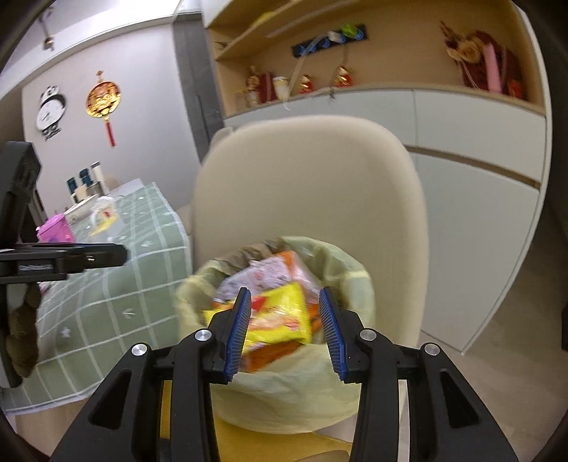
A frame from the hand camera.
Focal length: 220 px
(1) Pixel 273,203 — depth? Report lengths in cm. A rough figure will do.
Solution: It's 32 centimetres away.
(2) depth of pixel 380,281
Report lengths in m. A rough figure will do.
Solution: Roughly 0.25 metres.
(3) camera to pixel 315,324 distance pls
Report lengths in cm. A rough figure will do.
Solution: It's 25 centimetres away.
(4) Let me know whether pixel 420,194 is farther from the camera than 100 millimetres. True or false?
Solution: True
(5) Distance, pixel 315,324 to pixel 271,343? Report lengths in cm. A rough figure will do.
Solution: That's roughly 6 centimetres.
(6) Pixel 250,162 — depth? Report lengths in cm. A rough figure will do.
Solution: Around 32 centimetres.
